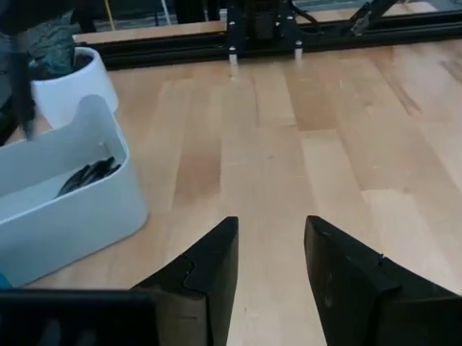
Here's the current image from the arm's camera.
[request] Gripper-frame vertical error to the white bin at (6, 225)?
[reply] down: 1.9 inches
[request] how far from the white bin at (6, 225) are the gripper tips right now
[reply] 8.0 inches
